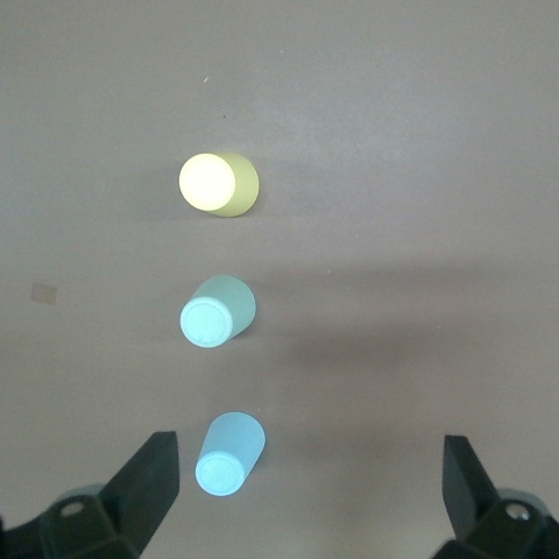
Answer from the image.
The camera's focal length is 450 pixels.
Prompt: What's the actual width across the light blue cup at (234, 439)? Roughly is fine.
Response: 7 centimetres

